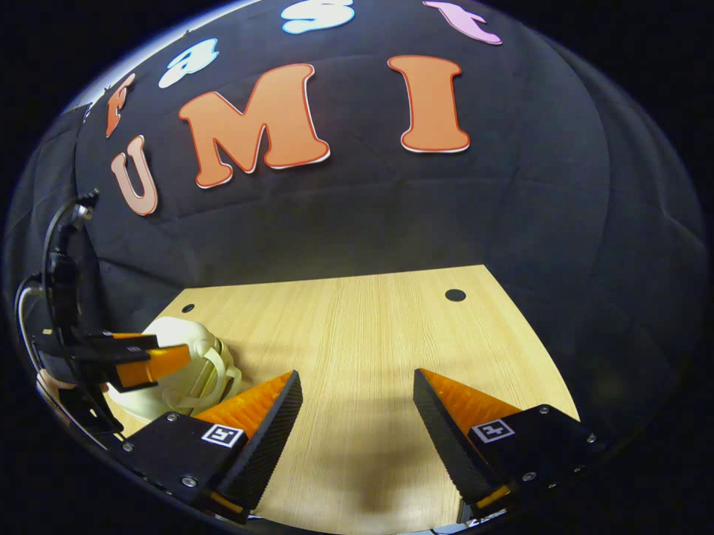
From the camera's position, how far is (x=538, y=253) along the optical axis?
0.60 meters

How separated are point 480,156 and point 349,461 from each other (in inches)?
28.10

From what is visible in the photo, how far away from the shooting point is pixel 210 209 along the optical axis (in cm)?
57.0

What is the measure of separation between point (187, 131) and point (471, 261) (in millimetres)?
870

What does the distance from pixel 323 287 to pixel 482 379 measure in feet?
1.62

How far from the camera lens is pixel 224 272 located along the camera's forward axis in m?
0.73

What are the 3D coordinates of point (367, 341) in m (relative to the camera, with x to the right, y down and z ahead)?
(0.022, 0.169, 0.480)

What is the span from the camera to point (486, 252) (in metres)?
0.64

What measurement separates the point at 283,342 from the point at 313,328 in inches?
3.06

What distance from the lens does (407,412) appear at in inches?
12.45

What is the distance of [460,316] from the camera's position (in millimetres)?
507

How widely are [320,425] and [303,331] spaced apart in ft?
0.86

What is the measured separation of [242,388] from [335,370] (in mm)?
191

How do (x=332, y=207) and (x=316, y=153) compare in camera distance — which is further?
(x=332, y=207)

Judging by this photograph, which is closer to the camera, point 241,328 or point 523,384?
point 523,384

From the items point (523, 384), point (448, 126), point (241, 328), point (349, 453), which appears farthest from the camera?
point (241, 328)

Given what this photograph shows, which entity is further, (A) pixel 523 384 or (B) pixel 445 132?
(B) pixel 445 132

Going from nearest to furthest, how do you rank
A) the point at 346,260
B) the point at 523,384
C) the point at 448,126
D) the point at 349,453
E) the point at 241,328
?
the point at 349,453 < the point at 523,384 < the point at 448,126 < the point at 241,328 < the point at 346,260

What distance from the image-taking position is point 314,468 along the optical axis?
0.755ft

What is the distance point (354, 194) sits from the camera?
55.0cm

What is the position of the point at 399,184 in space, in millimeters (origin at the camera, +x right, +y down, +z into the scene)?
(97, -218, 533)

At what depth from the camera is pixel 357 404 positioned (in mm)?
341

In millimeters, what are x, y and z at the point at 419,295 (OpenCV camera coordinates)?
(157, 76, 602)
